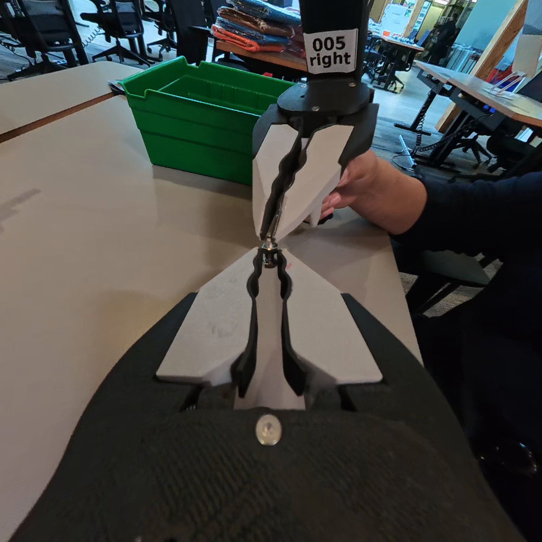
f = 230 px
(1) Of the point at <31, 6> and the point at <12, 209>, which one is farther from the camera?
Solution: The point at <31, 6>
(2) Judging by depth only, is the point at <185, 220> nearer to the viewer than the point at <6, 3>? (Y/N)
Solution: Y
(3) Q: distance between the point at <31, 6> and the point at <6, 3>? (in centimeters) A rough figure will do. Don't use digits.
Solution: Eighteen centimetres
